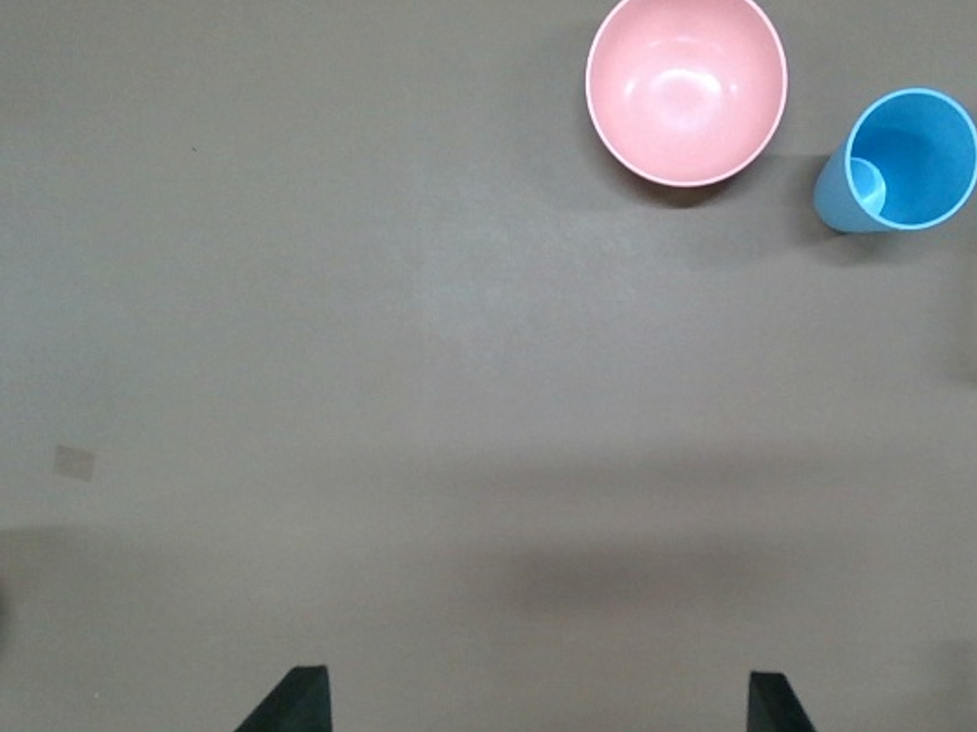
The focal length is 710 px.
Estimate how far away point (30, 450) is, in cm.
55.0
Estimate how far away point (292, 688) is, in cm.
13.6
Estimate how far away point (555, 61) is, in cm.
51.7
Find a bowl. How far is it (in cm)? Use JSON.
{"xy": [687, 66], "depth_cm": 50.2}
